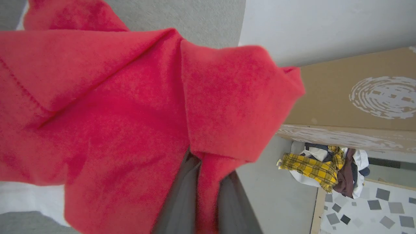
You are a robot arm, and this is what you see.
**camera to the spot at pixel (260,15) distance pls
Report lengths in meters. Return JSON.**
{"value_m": 0.467}

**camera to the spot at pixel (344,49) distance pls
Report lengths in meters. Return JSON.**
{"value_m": 0.488}

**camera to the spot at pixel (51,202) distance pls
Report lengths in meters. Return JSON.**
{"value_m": 0.130}

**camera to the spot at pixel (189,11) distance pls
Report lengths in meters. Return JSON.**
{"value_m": 0.211}

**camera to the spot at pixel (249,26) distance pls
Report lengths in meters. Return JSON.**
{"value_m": 0.509}

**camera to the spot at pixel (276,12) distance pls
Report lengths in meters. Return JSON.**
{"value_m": 0.445}

